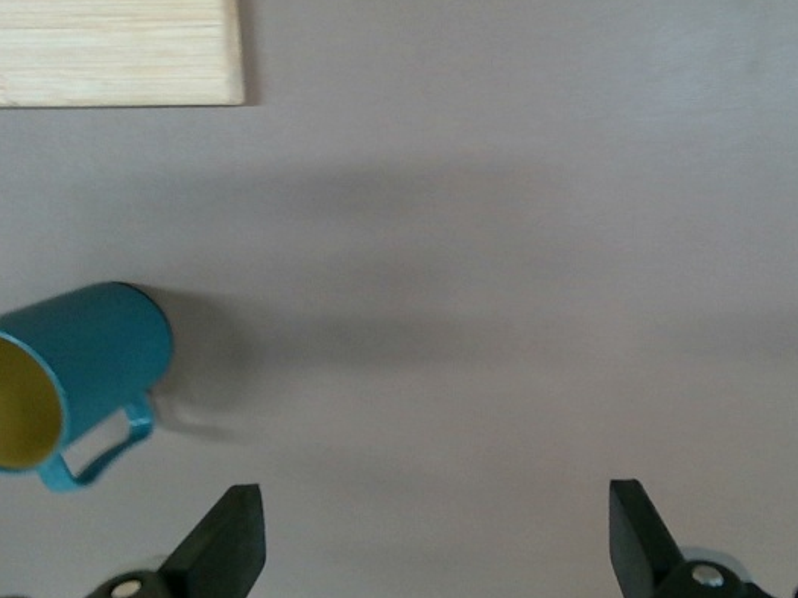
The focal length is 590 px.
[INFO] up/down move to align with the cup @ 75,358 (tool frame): Up 0.3 centimeters.
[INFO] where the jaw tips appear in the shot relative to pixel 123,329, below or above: Below.
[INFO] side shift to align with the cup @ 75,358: Left 19.2 centimeters.
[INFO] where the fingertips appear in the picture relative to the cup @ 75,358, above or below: Below.
